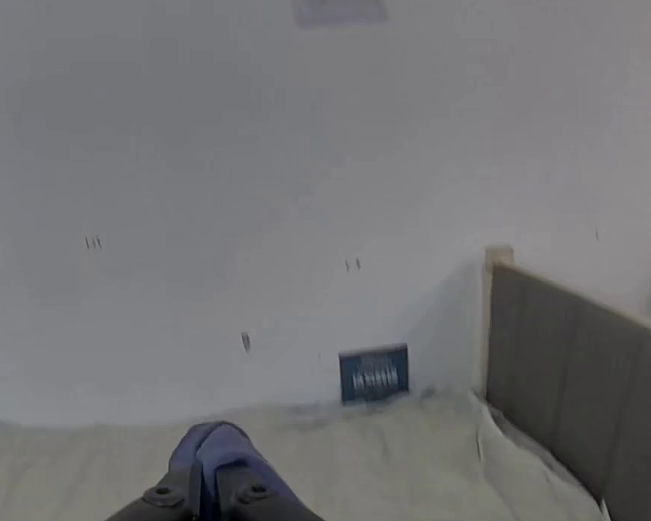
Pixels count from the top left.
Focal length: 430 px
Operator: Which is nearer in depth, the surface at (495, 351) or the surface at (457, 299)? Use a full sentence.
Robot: Comparing the surface at (495, 351) with the surface at (457, 299), the nearer to the camera is the surface at (495, 351).
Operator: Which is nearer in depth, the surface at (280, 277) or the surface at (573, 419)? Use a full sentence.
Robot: Comparing the surface at (280, 277) with the surface at (573, 419), the nearer to the camera is the surface at (573, 419).
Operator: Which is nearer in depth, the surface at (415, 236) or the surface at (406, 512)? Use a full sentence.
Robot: Comparing the surface at (415, 236) with the surface at (406, 512), the nearer to the camera is the surface at (406, 512).
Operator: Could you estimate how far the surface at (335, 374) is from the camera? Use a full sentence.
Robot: In camera coordinates, the surface at (335, 374) has a depth of 105.8 centimetres.
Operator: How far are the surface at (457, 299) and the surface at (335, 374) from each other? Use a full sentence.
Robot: The distance separating the surface at (457, 299) and the surface at (335, 374) is roughly 36.2 centimetres.
